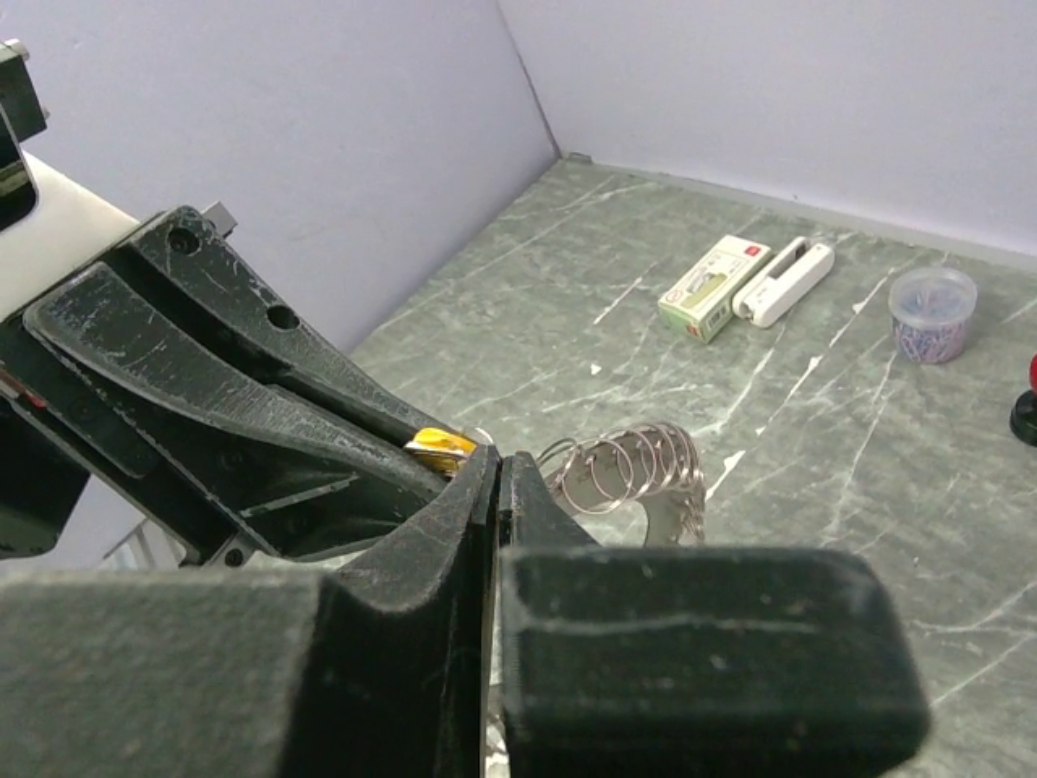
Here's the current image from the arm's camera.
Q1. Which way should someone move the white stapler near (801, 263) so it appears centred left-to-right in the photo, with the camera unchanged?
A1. Left.

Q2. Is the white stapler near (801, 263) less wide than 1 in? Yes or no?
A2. No.

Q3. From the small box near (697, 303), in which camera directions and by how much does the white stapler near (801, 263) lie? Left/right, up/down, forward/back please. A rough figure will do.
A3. 4 in right, 2 in up, 0 in back.

